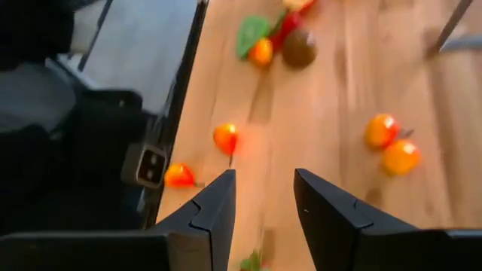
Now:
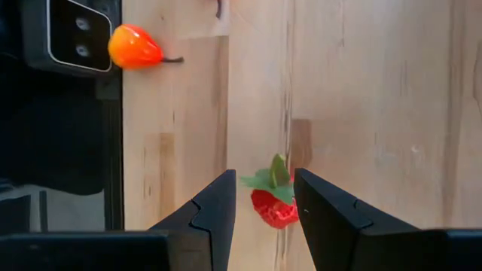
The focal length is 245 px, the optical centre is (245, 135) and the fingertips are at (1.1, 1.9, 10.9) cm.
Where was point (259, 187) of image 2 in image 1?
[243, 268]
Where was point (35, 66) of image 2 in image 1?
[124, 181]
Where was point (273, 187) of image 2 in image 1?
[250, 269]
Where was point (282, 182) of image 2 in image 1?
[255, 267]
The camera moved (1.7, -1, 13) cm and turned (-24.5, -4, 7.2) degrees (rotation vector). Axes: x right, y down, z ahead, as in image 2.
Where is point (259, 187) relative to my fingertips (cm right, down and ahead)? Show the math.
Same point in image 1: (243, 268)
Lens distortion: small, but the point shifts too little to triangulate reliably
Depth by eye: about 14.6 cm
Right of the camera = (x - centre x) * depth / focal length = (259 - 245) * 14.6 / 245 = 0.8 cm
Down from the camera = (y - centre y) * depth / focal length = (187 - 135) * 14.6 / 245 = 3.1 cm
From the fingertips = (right, down, depth) - fingertips = (0.8, 3.1, 14.6) - (1.1, 1.9, 10.9) = (-0.3, 1.2, 3.7) cm
Would the fingertips close on that exact spot? no
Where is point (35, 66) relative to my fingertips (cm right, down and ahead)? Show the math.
Same point in image 1: (124, 181)
Lens distortion: small
Without the rotation = (124, 181) rotated by (24.5, 4, -7.2) degrees = (145, 89)
Disparity in x = 145 - 35 = 110 px
Pixels from centre = 145 - 245 = -100 px
Depth = (focal length * move right - pixels from centre * move ahead) / disparity = (245 * 1.7 - (-100) * 13) / 110 = (416.5 - (-1300)) / 110 = 1716.5 / 110 = 15.6 cm
Right of the camera: about -13.6 cm
Down from the camera: about -4.5 cm
From the fingertips = (right, down, depth) - fingertips = (-13.6, -4.5, 15.6) - (1.1, 1.9, 10.9) = (-14.7, -6.4, 4.7) cm
Would the fingertips close on that exact spot? no
